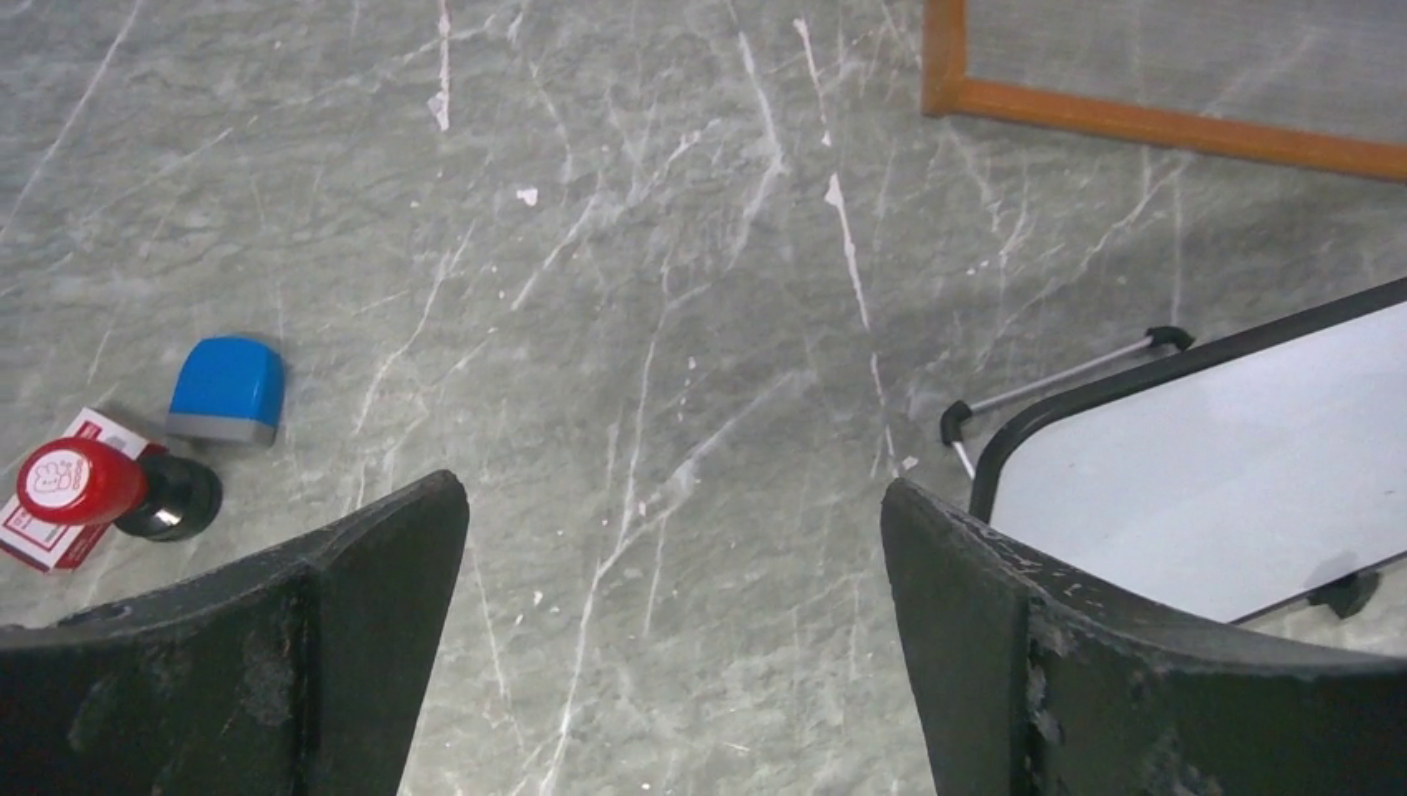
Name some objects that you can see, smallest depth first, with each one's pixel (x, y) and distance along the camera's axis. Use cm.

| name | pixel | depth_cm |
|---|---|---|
| small whiteboard | [1238, 476] | 24.8 |
| red and black marker | [67, 481] | 28.0 |
| red and white box | [43, 546] | 32.9 |
| blue whiteboard eraser | [228, 388] | 34.7 |
| wooden frame | [948, 88] | 41.2 |

